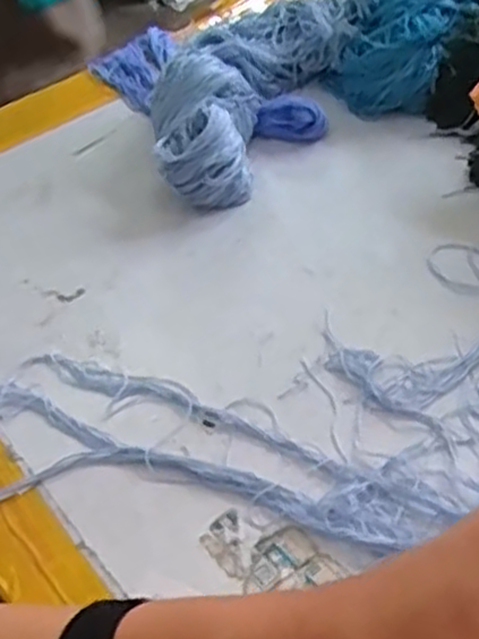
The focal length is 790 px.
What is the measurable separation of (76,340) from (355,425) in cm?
21.4

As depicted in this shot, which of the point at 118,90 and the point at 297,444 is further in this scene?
the point at 118,90

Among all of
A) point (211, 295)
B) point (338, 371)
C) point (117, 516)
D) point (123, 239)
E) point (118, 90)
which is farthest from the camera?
point (118, 90)

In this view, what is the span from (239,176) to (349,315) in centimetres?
17.0

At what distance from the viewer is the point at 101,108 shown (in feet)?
2.673

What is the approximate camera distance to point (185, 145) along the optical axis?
0.647 m

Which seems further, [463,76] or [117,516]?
[463,76]

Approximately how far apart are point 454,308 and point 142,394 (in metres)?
0.226

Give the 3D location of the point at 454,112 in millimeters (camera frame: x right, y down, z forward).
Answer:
(198, -190, 710)

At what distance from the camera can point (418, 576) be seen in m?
0.222

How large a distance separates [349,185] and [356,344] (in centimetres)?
18.7

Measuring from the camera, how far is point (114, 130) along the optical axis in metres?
0.776

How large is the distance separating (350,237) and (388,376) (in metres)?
0.150

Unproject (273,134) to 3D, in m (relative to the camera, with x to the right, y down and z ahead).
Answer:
(0.031, -0.170, 0.722)

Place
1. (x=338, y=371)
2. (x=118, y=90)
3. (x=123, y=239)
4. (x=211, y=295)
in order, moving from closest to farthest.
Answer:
1. (x=338, y=371)
2. (x=211, y=295)
3. (x=123, y=239)
4. (x=118, y=90)

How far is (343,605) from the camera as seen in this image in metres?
0.226

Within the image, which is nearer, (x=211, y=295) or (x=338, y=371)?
(x=338, y=371)

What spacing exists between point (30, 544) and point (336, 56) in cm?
52.6

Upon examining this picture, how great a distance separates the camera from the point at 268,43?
0.790m

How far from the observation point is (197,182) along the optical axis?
64.8cm

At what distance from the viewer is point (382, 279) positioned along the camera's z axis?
0.584 meters

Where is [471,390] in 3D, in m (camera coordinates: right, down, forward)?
(0.150, 0.046, 0.501)

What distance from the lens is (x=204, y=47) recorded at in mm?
715
